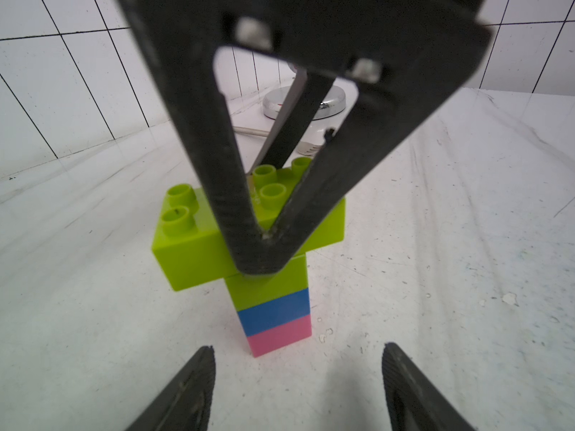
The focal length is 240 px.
- To set a sponge in the opposite half of the image from the wide lime brick seen at 193,246, should the robot put it in the left or right half?
- Right
- Should the camera swing left or right to bring the wide lime brick seen at 193,246 toward the centre of the view?
- Left
